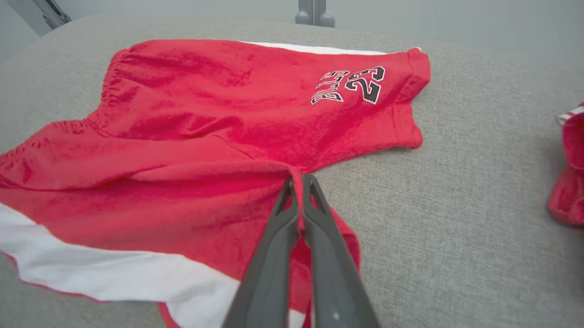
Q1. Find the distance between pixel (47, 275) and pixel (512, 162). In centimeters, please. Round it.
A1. I'd say 34 centimetres.

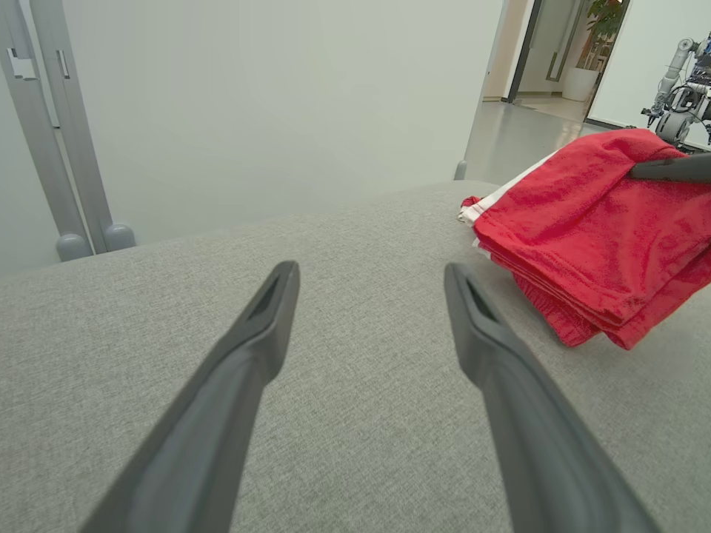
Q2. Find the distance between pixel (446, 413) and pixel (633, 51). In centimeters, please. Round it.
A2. I'd say 412 centimetres.

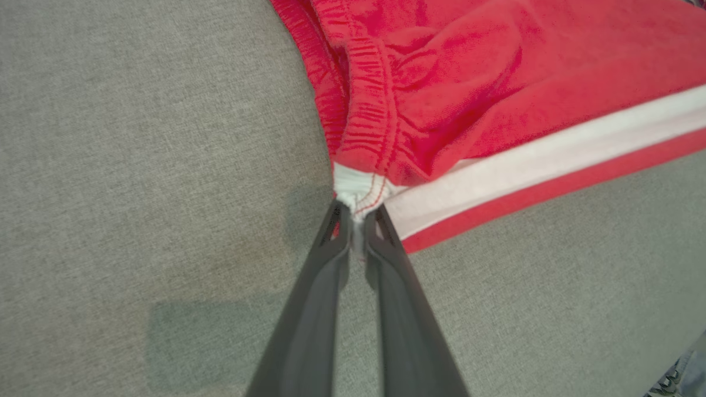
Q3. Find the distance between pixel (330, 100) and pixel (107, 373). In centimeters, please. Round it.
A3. I'd say 18 centimetres.

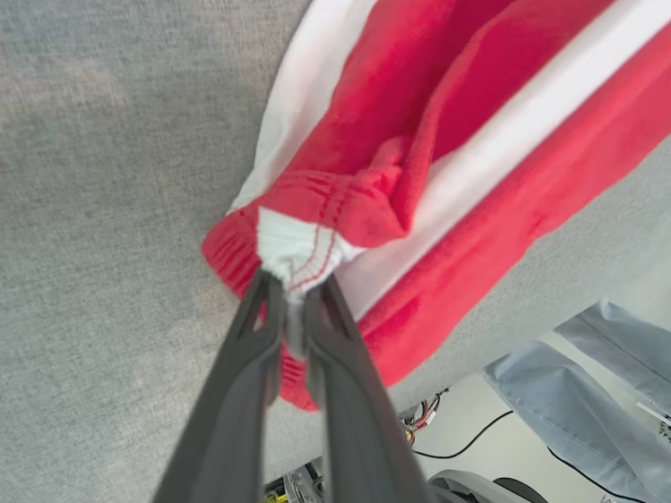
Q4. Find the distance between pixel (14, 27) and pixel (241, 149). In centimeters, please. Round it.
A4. I'd say 7 centimetres.

